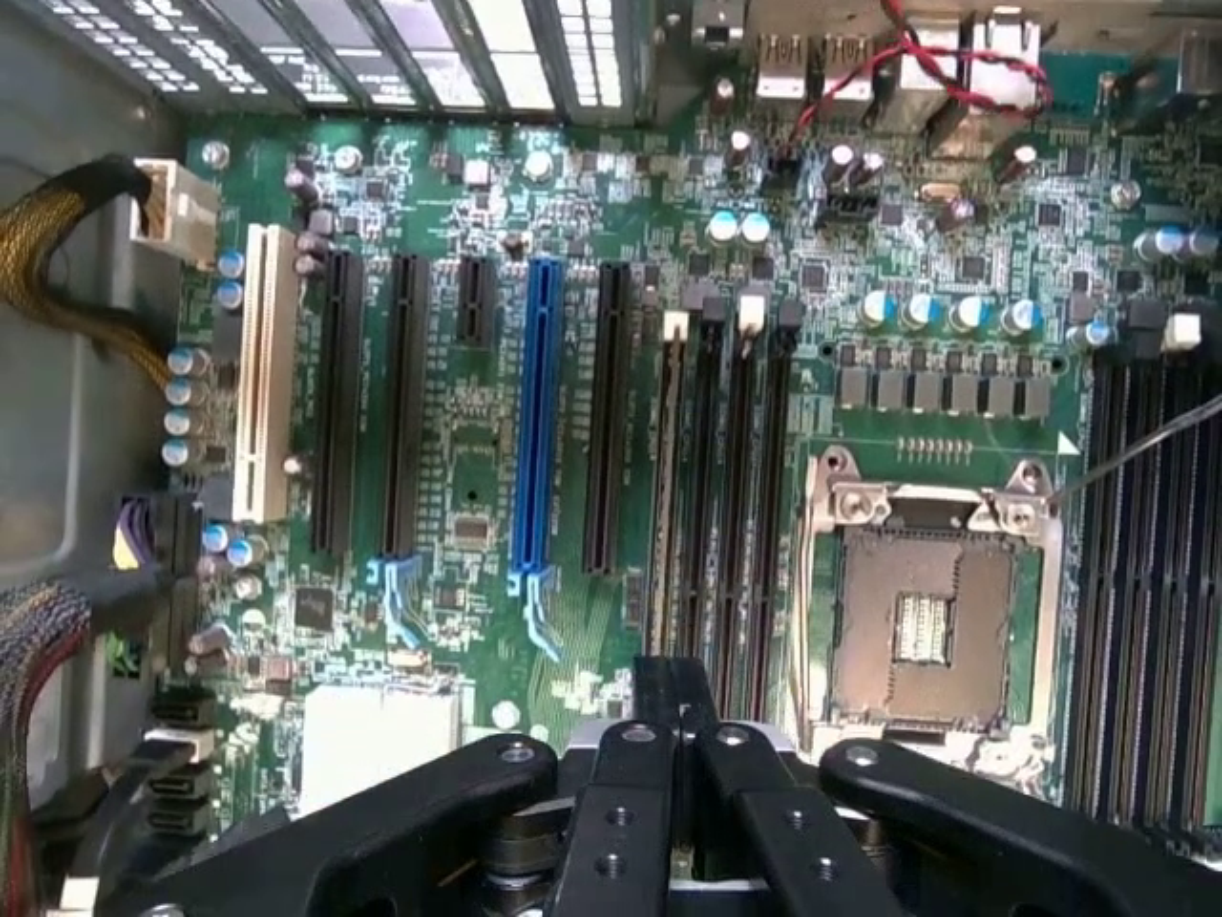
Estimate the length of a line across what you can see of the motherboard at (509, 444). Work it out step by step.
True span ~ 27.3 cm
Edges: (164, 456), (1092, 426)
Apparent span = sqrt((1092 - 164)**2 + (456 - 426)**2) = 928 px
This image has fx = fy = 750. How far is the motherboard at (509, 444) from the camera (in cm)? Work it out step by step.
Distance from the camera = focal length * true span / apparent span = 750 * 27.3 / 928 = 22.1 cm
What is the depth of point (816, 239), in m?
0.220
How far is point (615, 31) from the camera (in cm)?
17.2
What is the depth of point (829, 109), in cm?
21.1
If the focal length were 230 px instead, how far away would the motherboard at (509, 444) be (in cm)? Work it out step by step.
Distance from the camera = focal length * true span / apparent span = 230 * 27.3 / 928 = 6.8 cm
